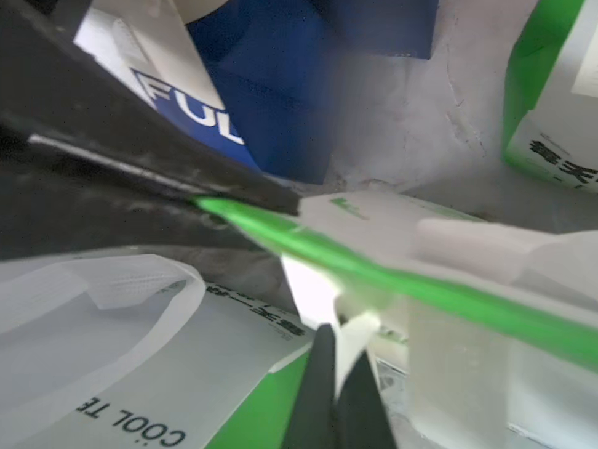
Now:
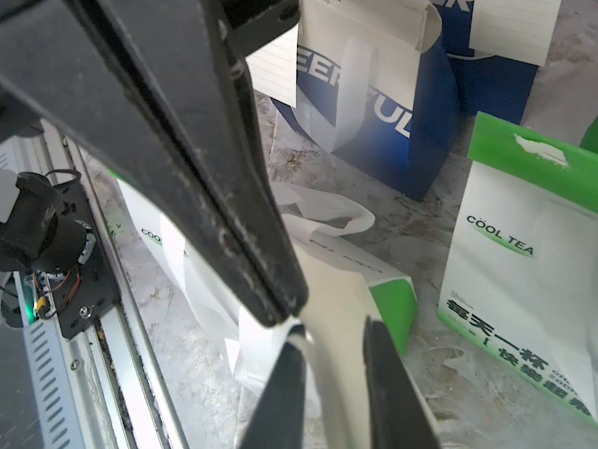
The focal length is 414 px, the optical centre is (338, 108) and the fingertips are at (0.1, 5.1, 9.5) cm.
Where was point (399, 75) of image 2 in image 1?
[174, 53]
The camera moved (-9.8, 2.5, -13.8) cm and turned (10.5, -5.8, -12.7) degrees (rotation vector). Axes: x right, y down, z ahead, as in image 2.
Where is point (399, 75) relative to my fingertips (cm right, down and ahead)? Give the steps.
In image 1: (174, 53)
Lens distortion: small
Corrected for the turn = (174, 53) rotated by (-10.5, 5.8, 12.7) degrees = (229, 101)
Parallax in x = 229 - 399 = -170 px
Pixels from centre = 229 - 338 = -109 px
Depth = (focal length · move right - pixels from centre · move ahead) / parallax = (414 · (-9.8) - (-109) · (-13.8)) / (-170) = (-4057.2 - 1504.2) / (-170) = -5561.4 / (-170) = 32.7 cm
Right of the camera = (x - centre x) · depth / focal length = (399 - 338) · 32.7 / 414 = 4.8 cm
Down from the camera = (y - centre y) · depth / focal length = (75 - 108) · 32.7 / 414 = -2.6 cm
Offset = (right, down, depth) - fingertips = (4.8, -2.6, 32.7) - (0.1, 5.1, 9.5) = (4.7, -7.7, 23.2) cm
Would the fingertips close on that exact spot? no
